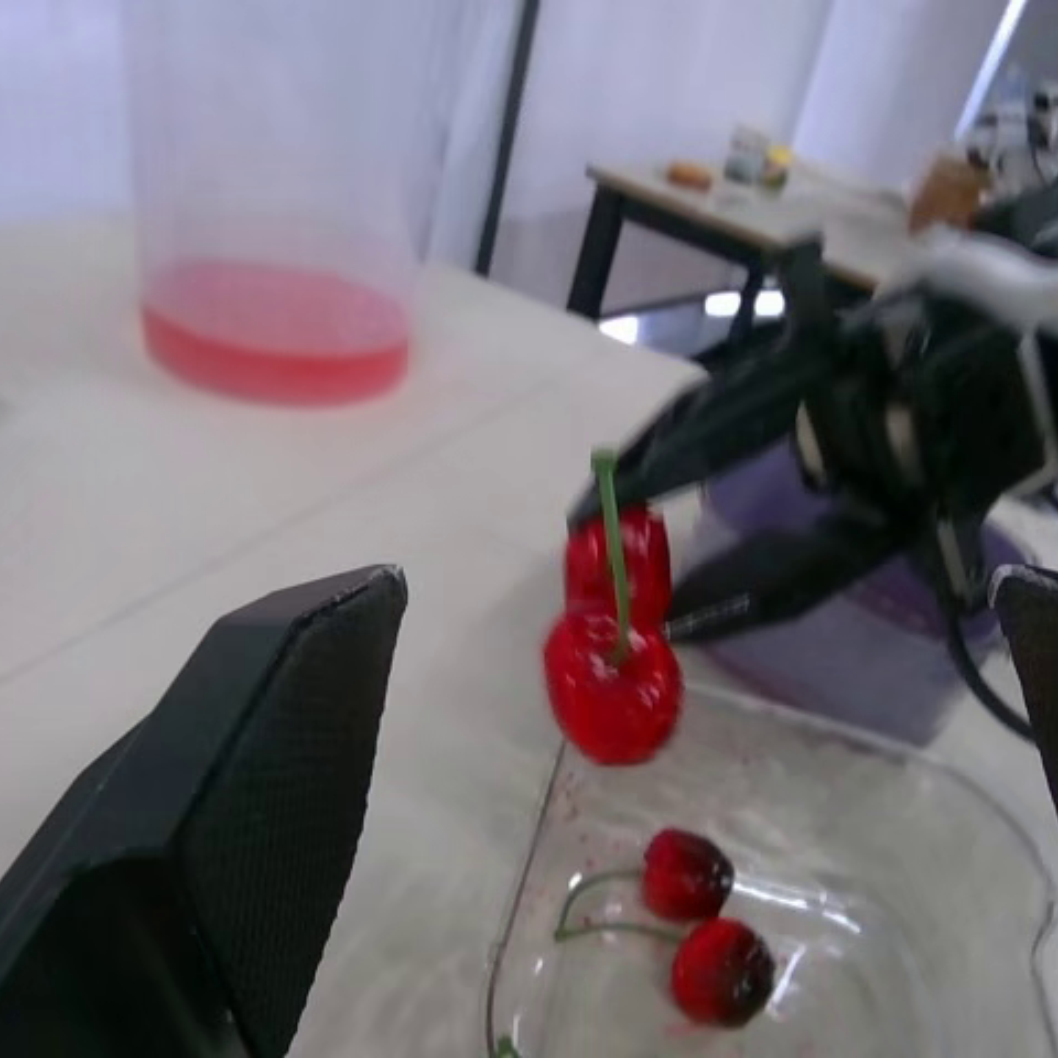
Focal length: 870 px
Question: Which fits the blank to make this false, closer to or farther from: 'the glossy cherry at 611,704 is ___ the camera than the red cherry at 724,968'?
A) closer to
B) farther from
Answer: B

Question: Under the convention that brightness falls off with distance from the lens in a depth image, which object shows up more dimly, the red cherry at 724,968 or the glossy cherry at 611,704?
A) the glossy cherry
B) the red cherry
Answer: B

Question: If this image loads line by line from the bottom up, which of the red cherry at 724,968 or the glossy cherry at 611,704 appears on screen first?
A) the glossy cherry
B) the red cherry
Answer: B

